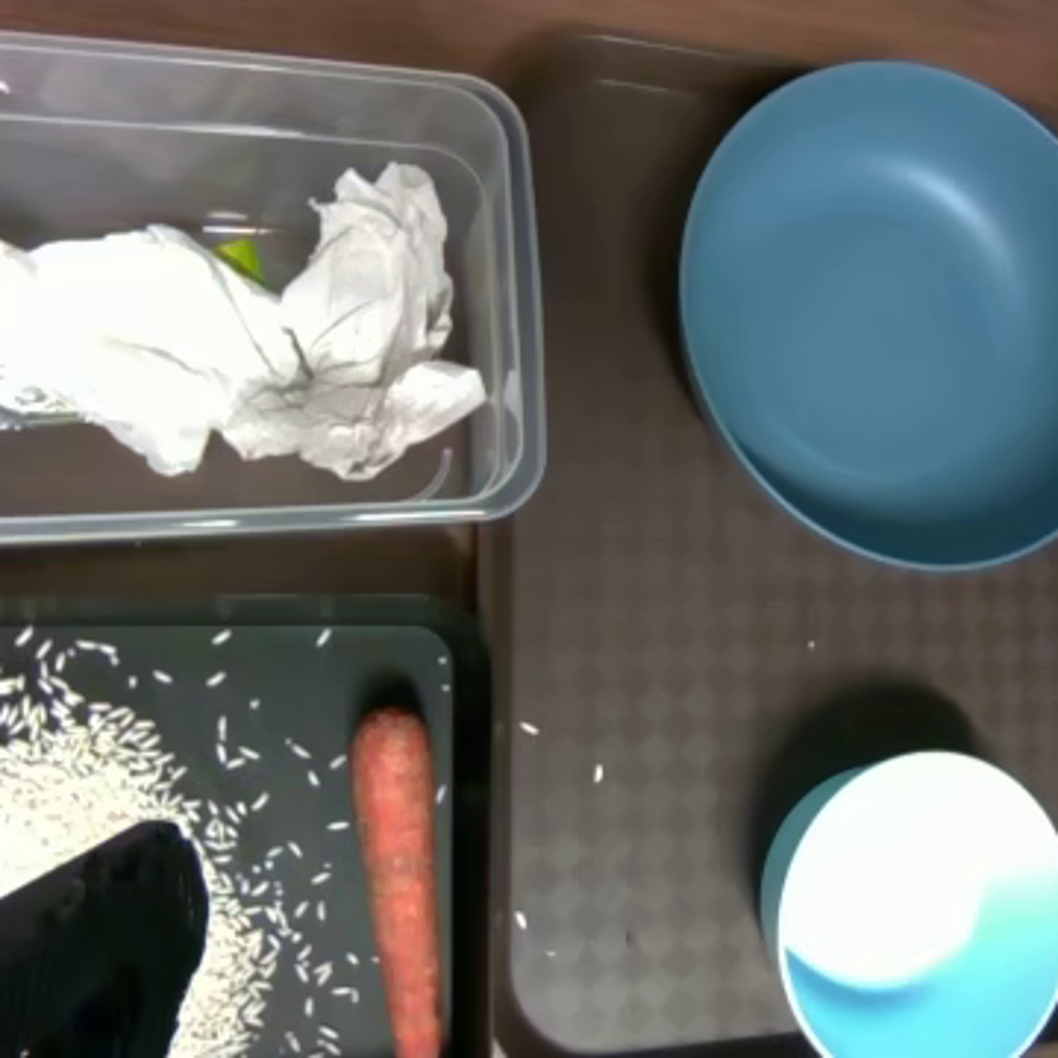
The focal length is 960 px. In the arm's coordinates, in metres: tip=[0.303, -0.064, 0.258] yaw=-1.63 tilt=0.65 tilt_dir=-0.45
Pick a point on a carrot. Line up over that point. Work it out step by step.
Carrot: at (395, 789)
Going straight down, the gripper lands at: (427, 723)
Error right in the picture: about -0.011 m
Error up in the picture: about -0.021 m
Picture right, in the arm's axes = (cos(yaw), sin(yaw)) = (cos(-1.63), sin(-1.63)) = (-0.059, -0.998)
Picture up, in the arm's axes = (-sin(yaw), cos(yaw)) = (0.998, -0.059)
Move = error right * picture right + error up * picture up = -0.011 * (-0.059, -0.998) + (-0.021) * (0.998, -0.059) = (-0.020, 0.012) m
Target = tip + move = (0.303, -0.064) + (-0.020, 0.012) = (0.283, -0.052) m
Length of the move = sqrt((-0.020)^2 + 0.012^2) = 0.023 m
Lined up before moving (within 0.02 m)? 0.023 >= 0.02, so no
